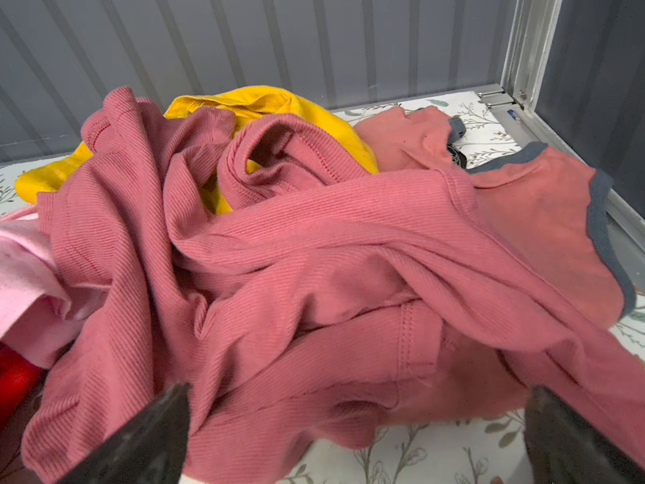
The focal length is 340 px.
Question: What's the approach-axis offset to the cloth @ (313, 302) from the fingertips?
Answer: roughly 5.6 cm

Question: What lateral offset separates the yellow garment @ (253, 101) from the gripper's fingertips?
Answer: 9.8 cm to the left

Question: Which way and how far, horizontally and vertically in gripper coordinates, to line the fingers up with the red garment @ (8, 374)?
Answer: 19.3 cm to the left and 7.3 cm down

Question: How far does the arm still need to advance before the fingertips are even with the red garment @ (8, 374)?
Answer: roughly 7.0 cm

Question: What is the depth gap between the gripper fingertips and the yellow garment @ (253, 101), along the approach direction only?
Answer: roughly 27.6 cm

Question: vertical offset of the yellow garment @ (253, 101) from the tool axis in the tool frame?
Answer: 2.8 cm up

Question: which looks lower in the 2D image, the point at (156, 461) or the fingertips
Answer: the point at (156, 461)

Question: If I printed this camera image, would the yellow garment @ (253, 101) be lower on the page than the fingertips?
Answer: no

